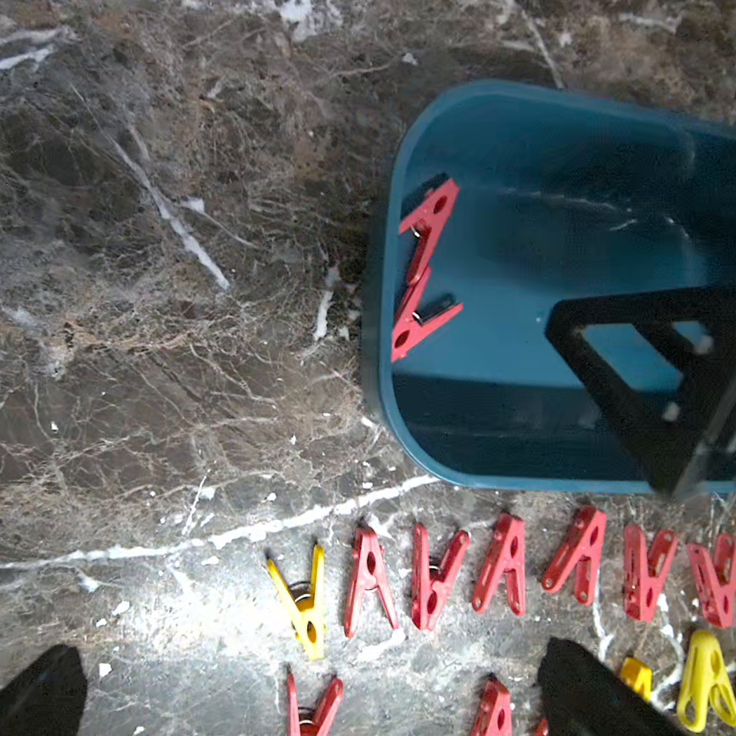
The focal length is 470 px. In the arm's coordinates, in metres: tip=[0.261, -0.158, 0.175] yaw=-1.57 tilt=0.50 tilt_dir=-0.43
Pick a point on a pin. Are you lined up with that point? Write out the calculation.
Pin: pixel (305, 607)
Spot straight below the gripper: (239, 489)
Gap right in the image ≈ 0.034 m
Gap up in the image ≈ -0.060 m
Image right, in the arm's axes = (cos(yaw), sin(yaw)) = (cos(-1.57), sin(-1.57)) = (0.001, -1.000)
Image up, in the arm's axes = (-sin(yaw), cos(yaw)) = (1.000, 0.001)
Move = gap right * image right + gap up * image up = 0.034 * (0.001, -1.000) + (-0.060) * (1.000, 0.001) = (-0.060, -0.034) m
Target = tip + move = (0.261, -0.158) + (-0.060, -0.034) = (0.201, -0.192) m
Length of the move = sqrt((-0.060)^2 + (-0.034)^2) = 0.069 m
Lined up (within 0.02 m)? 0.069 >= 0.02, so no
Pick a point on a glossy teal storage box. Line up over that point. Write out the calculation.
Glossy teal storage box: pixel (614, 198)
Spot straight below the gripper: (239, 489)
Gap right in the image ≈ 0.222 m
Gap up in the image ≈ 0.155 m
Image right, in the arm's axes = (cos(yaw), sin(yaw)) = (cos(-1.57), sin(-1.57)) = (0.001, -1.000)
Image up, in the arm's axes = (-sin(yaw), cos(yaw)) = (1.000, 0.001)
Move = gap right * image right + gap up * image up = 0.222 * (0.001, -1.000) + 0.155 * (1.000, 0.001) = (0.155, -0.222) m
Target = tip + move = (0.261, -0.158) + (0.155, -0.222) = (0.416, -0.380) m
Length of the move = sqrt(0.155^2 + (-0.222)^2) = 0.271 m
Lined up before moving (within 0.02 m)? 0.271 >= 0.02, so no
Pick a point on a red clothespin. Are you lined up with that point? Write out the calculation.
Red clothespin: pixel (432, 587)
Spot straight below the gripper: (239, 489)
Gap right in the image ≈ 0.106 m
Gap up in the image ≈ -0.054 m
Image right, in the arm's axes = (cos(yaw), sin(yaw)) = (cos(-1.57), sin(-1.57)) = (0.001, -1.000)
Image up, in the arm's axes = (-sin(yaw), cos(yaw)) = (1.000, 0.001)
Move = gap right * image right + gap up * image up = 0.106 * (0.001, -1.000) + (-0.054) * (1.000, 0.001) = (-0.054, -0.106) m
Target = tip + move = (0.261, -0.158) + (-0.054, -0.106) = (0.207, -0.264) m
Length of the move = sqrt((-0.054)^2 + (-0.106)^2) = 0.119 m
Lined up (within 0.02 m)? 0.119 >= 0.02, so no
